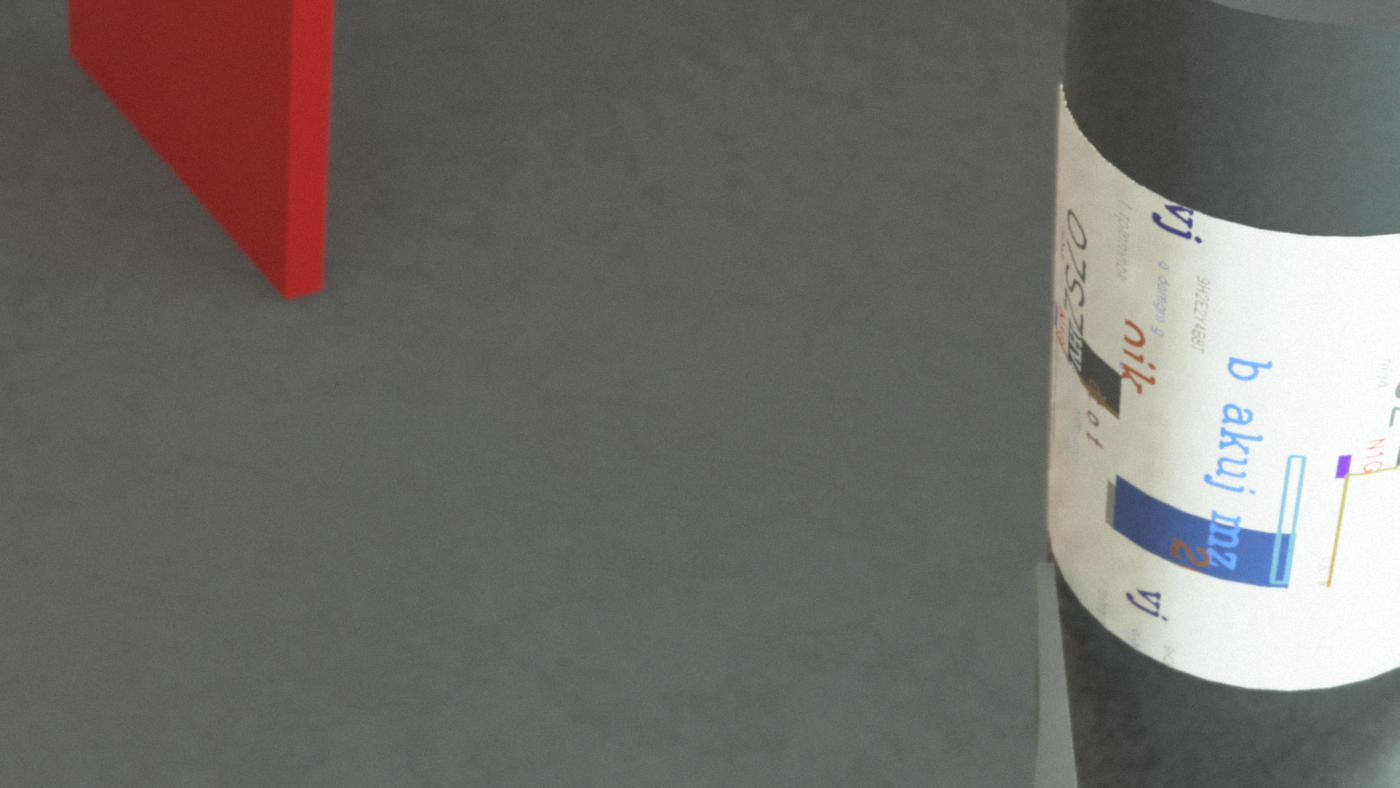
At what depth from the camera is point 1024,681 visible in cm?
169.9

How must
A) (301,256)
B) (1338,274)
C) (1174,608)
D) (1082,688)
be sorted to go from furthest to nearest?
(301,256) → (1082,688) → (1174,608) → (1338,274)

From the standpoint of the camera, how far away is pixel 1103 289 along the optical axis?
0.371 metres

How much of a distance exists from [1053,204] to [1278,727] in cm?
190.4

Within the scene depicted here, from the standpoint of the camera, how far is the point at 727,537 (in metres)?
1.786

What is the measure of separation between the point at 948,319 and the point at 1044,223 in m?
0.233

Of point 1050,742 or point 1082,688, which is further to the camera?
point 1082,688

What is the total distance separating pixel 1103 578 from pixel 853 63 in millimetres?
2101

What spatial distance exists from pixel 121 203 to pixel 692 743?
2.752ft

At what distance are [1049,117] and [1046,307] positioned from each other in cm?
39.1

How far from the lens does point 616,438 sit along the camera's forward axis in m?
1.869

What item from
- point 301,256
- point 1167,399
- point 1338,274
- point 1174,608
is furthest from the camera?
point 301,256

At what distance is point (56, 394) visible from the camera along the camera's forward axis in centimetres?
180.9

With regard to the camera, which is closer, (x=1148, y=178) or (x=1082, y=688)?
(x=1148, y=178)

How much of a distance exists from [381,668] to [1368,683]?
4.142 feet

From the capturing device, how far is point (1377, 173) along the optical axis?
324 millimetres

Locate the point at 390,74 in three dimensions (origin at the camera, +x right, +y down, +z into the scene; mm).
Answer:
(-336, -347, 2307)

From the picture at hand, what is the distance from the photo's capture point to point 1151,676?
0.426 metres

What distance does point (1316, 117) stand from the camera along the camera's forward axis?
1.046 feet

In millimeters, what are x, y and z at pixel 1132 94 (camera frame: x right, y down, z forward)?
(69, -48, 337)

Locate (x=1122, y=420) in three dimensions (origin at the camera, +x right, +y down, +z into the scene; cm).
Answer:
(7.7, 0.5, 38.6)

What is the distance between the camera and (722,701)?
1.635m

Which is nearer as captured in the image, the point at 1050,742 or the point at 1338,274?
the point at 1338,274
